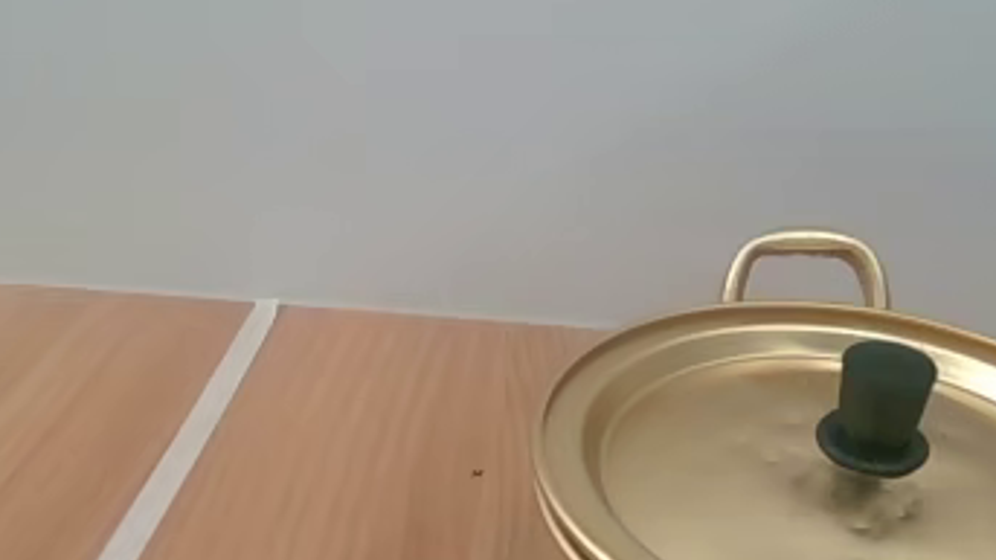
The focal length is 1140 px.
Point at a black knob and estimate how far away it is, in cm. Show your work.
Location: (872, 436)
Opposite edges: (869, 473), (883, 343)
Apparent size = √((883 - 869)² + (473 - 343)²) = 131 px
Actual size ≈ 3.2 cm
Depth = focal length × actual size / apparent size = 1140 × 3.2 / 131 = 27.8 cm
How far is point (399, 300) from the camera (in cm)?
50.3
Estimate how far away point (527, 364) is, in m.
0.48
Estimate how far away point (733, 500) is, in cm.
27.0
